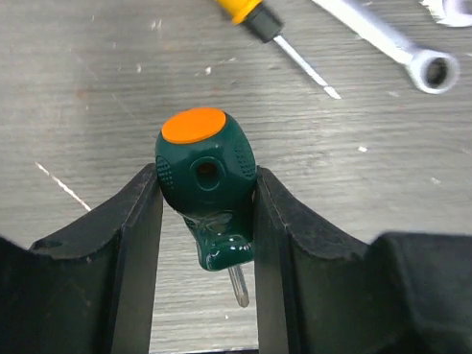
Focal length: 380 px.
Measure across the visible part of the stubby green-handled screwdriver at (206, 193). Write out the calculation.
Actual span ≈ 5.9 cm
Edge pixels: (206, 107), (206, 269)
Apparent span = 269 − 107 = 162 px
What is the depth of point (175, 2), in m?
0.181
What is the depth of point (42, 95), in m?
0.188
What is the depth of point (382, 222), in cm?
21.7
